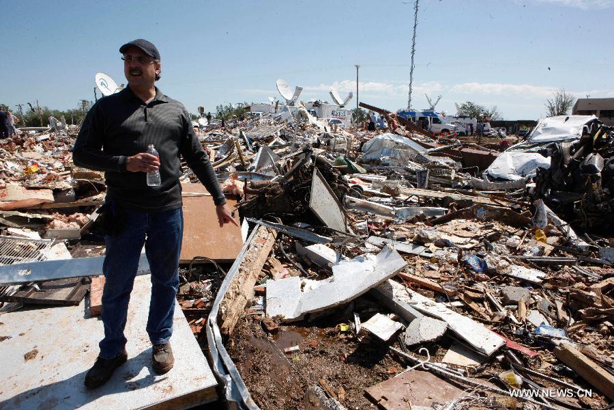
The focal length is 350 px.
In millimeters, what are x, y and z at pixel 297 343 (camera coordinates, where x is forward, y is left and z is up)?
(3080, 80, -1205)

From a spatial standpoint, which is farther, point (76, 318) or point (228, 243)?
point (228, 243)

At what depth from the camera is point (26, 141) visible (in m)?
14.8

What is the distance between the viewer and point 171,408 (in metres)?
2.03

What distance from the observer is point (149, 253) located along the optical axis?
2084mm

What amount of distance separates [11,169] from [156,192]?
10.5 metres

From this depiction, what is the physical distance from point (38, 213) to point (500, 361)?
21.1 feet

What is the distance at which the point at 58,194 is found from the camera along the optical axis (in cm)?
596

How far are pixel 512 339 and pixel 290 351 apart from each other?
2.01 meters

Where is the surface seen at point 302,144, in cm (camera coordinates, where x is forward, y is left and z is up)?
(1355, 17, 232)

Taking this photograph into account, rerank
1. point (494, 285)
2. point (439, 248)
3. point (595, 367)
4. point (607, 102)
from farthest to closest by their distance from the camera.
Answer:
point (607, 102) → point (439, 248) → point (494, 285) → point (595, 367)

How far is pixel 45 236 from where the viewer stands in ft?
16.0

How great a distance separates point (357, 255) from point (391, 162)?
8452 mm

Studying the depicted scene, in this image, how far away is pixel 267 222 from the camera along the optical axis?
16.7ft

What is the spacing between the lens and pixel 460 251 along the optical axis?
4.86 meters

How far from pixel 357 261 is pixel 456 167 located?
358 inches

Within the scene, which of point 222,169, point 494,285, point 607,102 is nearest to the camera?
point 494,285

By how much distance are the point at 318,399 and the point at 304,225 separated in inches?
114

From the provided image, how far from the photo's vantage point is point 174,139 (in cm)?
205

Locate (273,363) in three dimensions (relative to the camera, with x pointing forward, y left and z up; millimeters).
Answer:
(2816, 269, -1260)

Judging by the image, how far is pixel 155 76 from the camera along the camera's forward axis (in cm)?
201

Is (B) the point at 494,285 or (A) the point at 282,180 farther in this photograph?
(A) the point at 282,180

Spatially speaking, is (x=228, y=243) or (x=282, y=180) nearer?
(x=228, y=243)
